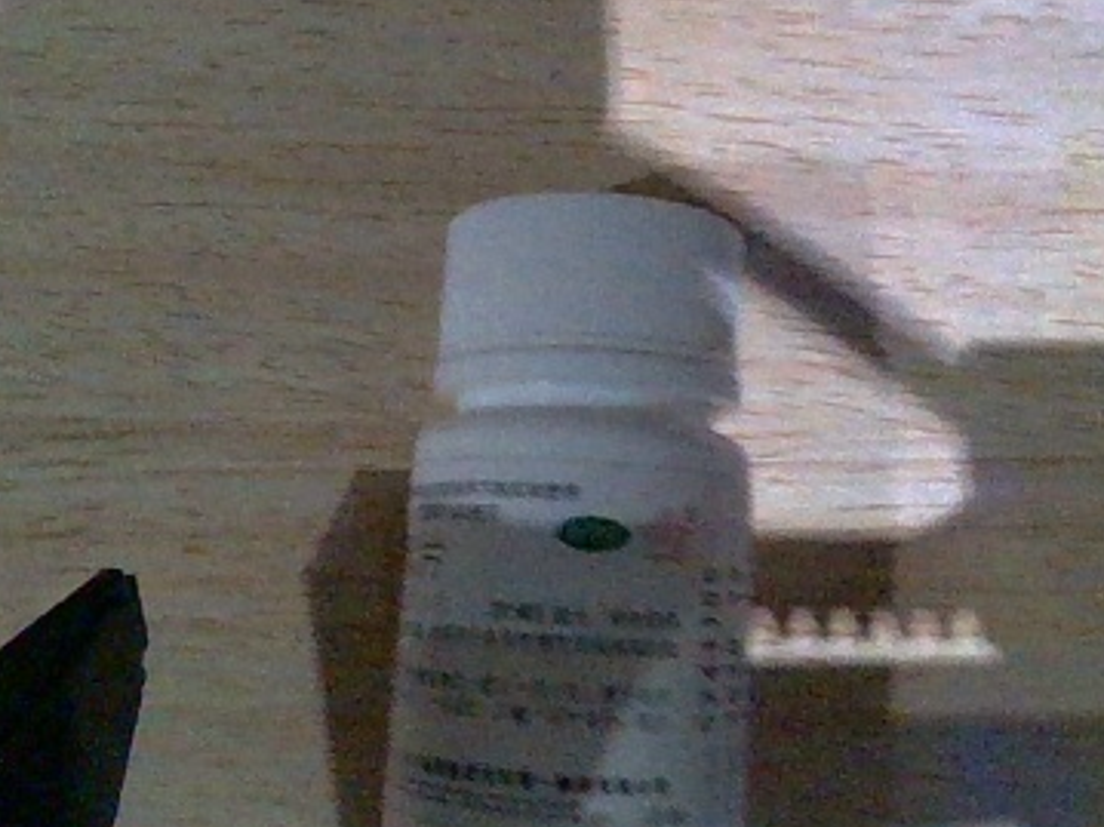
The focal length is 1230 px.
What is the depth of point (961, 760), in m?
0.115
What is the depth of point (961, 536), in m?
0.119
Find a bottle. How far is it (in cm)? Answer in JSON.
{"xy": [570, 610], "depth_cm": 9.3}
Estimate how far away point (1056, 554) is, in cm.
11.9
